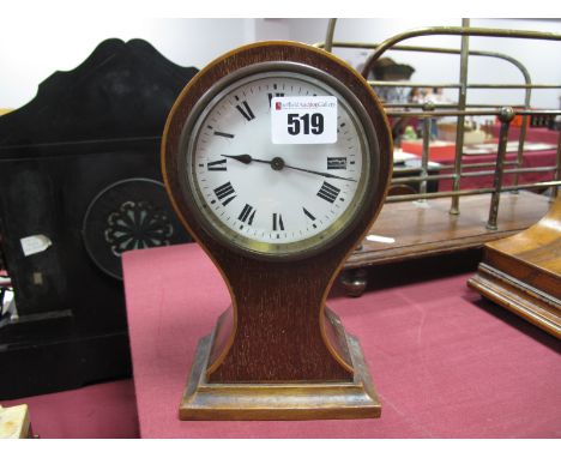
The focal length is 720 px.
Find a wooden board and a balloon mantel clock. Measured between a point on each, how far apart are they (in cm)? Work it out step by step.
Wooden board: pixel (444, 227), depth ≈ 69.0 cm
Balloon mantel clock: pixel (277, 226), depth ≈ 44.5 cm
Offset across the image ≈ 15.9 cm
Depth offset = 69.0 - 44.5 = 24.5 cm
Total distance = √(offset across the image² + depth offset²) = √(15.9² + 24.5²) = 29.2 cm
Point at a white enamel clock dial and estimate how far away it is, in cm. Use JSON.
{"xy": [275, 173], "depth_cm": 43.8}
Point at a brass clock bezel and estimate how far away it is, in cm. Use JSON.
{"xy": [240, 239], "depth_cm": 44.3}
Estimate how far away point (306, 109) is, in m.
0.422
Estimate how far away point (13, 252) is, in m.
0.770
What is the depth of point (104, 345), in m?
0.826
